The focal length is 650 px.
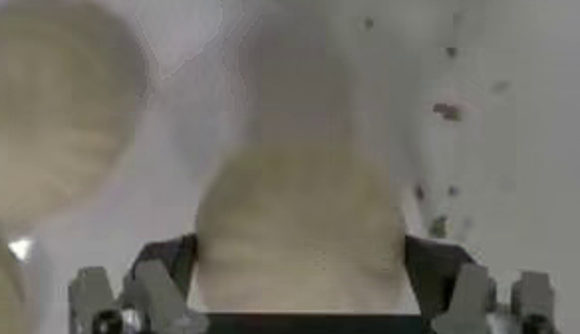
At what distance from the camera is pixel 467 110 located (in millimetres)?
358

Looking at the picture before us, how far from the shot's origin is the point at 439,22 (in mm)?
349

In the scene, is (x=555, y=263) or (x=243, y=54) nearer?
(x=243, y=54)

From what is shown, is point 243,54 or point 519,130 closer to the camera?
point 243,54

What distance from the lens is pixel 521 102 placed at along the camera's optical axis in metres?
0.366

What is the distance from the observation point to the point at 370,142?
13.61 inches

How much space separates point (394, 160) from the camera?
1.149ft

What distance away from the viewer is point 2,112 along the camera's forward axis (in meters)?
0.272

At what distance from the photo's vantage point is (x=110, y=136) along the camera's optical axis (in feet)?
0.951

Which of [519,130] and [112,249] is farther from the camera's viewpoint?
[519,130]

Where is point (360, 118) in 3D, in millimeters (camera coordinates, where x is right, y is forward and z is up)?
(37, 342, 26)

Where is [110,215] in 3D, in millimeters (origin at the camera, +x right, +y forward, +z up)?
(-85, 308, -22)

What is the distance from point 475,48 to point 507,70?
0.075ft

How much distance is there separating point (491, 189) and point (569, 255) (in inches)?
2.48

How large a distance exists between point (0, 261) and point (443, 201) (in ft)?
0.738

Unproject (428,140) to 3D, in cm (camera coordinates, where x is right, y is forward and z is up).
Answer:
(7.4, 35.4, 1.5)

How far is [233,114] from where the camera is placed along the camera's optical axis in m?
0.313

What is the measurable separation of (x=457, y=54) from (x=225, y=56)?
0.131 m

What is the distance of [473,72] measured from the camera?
1.171ft

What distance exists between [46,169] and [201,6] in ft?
0.335
